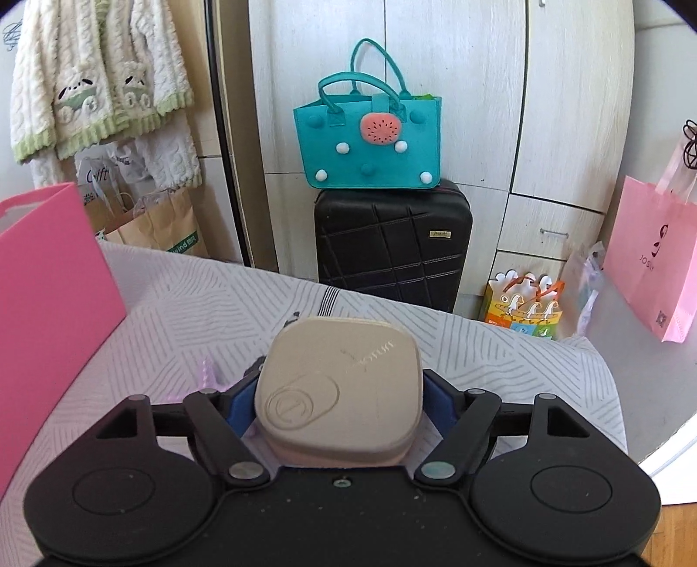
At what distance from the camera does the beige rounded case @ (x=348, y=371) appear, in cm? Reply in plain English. The camera is separated from the beige rounded case @ (x=348, y=371) by 12.8 centimetres.
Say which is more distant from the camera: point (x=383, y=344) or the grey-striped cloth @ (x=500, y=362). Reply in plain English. Comparing the grey-striped cloth @ (x=500, y=362) and point (x=383, y=344), the more distant object is the grey-striped cloth @ (x=500, y=362).
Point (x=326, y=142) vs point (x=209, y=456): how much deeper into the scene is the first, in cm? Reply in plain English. The depth of point (x=326, y=142) exceeds that of point (x=209, y=456) by 55.7 centimetres.
